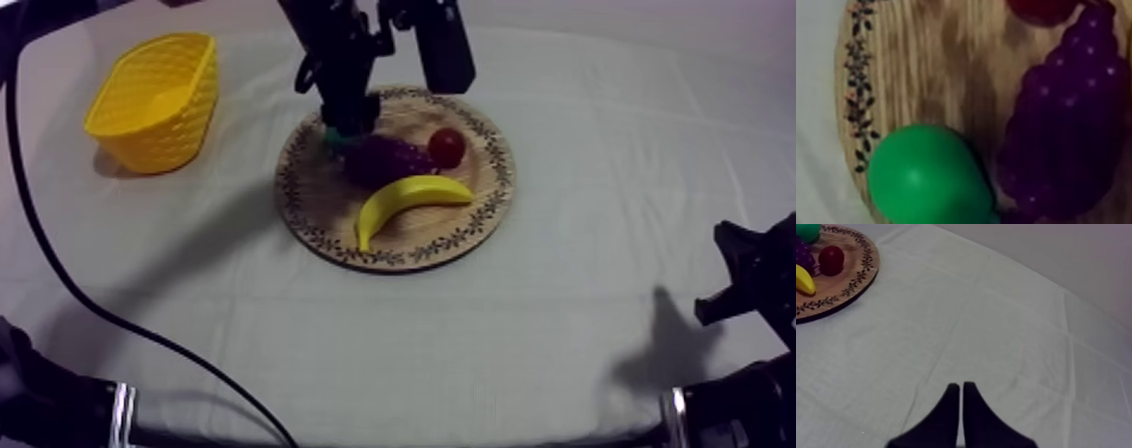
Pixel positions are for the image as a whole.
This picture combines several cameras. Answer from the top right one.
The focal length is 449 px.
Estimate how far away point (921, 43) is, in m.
0.297
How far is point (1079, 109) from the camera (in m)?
0.228
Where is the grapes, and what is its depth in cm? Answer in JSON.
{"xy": [1066, 130], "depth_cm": 22.8}
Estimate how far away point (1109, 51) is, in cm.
22.7
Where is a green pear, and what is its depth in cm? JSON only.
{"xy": [926, 179], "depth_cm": 25.3}
